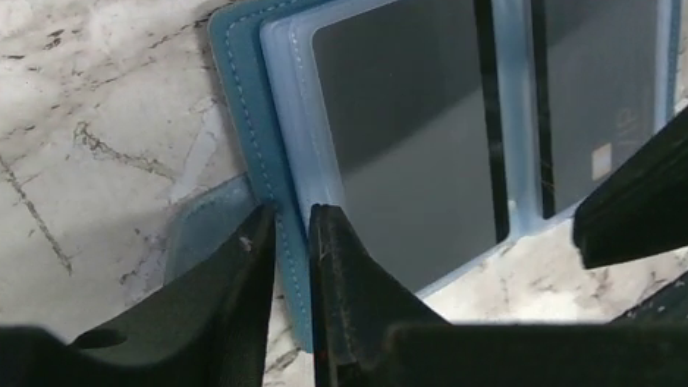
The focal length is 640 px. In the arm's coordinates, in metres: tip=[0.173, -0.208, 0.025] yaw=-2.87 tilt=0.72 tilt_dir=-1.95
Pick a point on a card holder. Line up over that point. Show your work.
Card holder: pixel (449, 75)
Going straight down, the gripper lands at: (263, 190)
Offset right in the picture ~ 0.050 m
Offset up in the picture ~ 0.027 m
Picture right, in the arm's axes = (cos(yaw), sin(yaw)) = (cos(-2.87), sin(-2.87)) = (-0.963, -0.268)
Picture up, in the arm's axes = (-sin(yaw), cos(yaw)) = (0.268, -0.963)
Move = offset right * picture right + offset up * picture up = 0.050 * (-0.963, -0.268) + 0.027 * (0.268, -0.963) = (-0.041, -0.039) m
New position = tip + move = (0.173, -0.208) + (-0.041, -0.039) = (0.132, -0.247) m
Length of the move = sqrt((-0.041)**2 + (-0.039)**2) = 0.057 m
Already lined up (within 0.02 m)? 0.057 >= 0.02, so no
